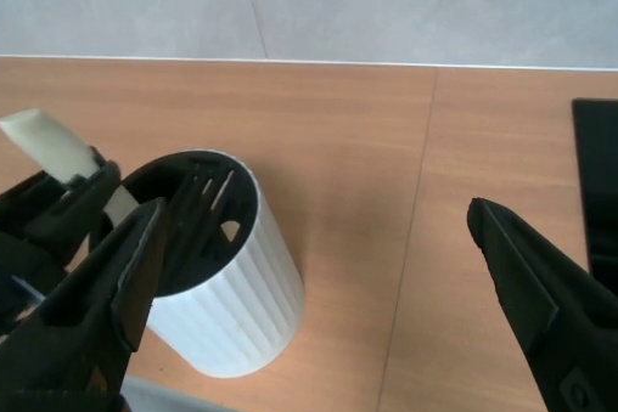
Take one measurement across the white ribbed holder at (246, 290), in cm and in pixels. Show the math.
Physical size ≈ 14.8 cm
Edges: (188, 361), (285, 245)
Apparent size = √((285 − 188)² + (361 − 245)²) = 151 px
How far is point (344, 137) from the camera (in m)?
0.63
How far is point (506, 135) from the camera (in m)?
0.57
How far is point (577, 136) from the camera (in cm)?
53.9
